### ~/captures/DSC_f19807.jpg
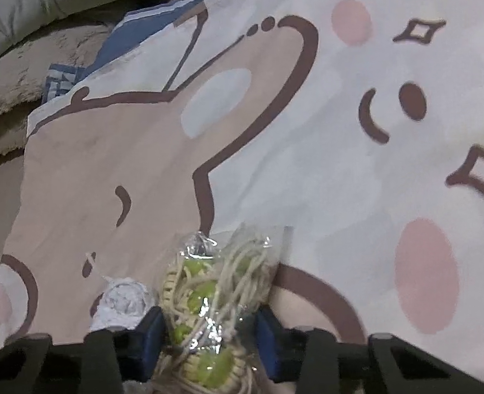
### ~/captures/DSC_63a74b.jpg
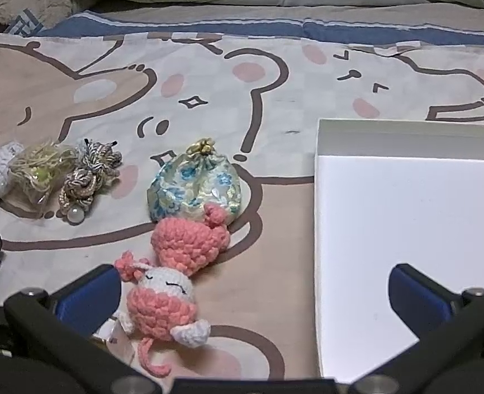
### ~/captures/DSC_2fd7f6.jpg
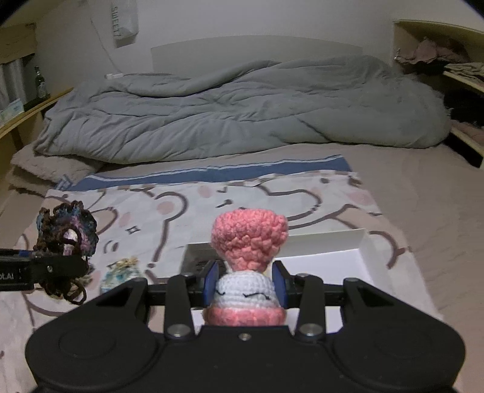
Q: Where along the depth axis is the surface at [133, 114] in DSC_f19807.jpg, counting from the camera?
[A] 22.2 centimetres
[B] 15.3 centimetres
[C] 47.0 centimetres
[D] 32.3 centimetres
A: D
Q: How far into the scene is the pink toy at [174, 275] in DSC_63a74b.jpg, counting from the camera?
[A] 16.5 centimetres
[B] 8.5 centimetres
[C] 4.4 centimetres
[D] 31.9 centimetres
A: D
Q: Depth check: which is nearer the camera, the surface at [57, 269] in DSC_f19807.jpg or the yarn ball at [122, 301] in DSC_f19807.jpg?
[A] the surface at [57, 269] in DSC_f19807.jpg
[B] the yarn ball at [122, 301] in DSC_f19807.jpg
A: B
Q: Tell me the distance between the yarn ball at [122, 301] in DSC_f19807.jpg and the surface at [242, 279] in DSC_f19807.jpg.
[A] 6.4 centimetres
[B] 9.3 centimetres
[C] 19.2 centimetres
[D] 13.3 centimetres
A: B
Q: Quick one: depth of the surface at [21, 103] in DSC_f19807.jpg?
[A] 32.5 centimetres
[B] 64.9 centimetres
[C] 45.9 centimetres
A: C
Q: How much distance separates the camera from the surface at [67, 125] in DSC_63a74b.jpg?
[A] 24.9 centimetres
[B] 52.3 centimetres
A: B
